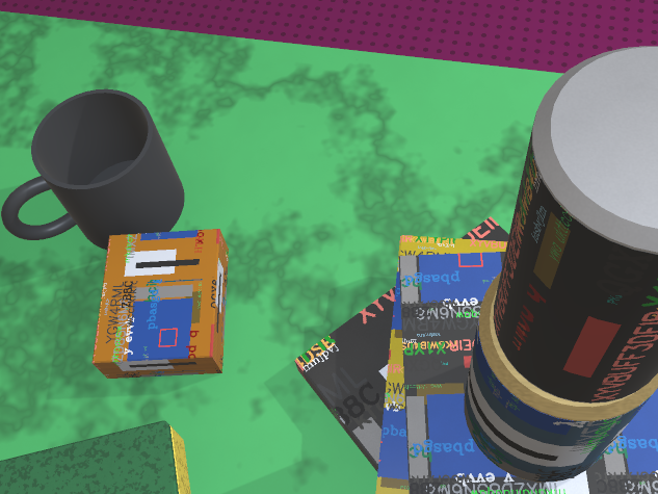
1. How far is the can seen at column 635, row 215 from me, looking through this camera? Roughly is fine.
It's about 190 mm away.
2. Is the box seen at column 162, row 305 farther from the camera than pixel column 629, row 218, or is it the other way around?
The more distant is the box seen at column 162, row 305.
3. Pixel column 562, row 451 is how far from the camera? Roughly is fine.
Somewhere near 331 mm.
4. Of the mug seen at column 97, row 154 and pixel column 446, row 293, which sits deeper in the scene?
The mug seen at column 97, row 154 is further away.
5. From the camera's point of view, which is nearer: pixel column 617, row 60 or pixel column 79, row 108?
Pixel column 617, row 60, I think.
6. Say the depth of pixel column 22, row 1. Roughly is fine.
The camera is 1949 mm from pixel column 22, row 1.
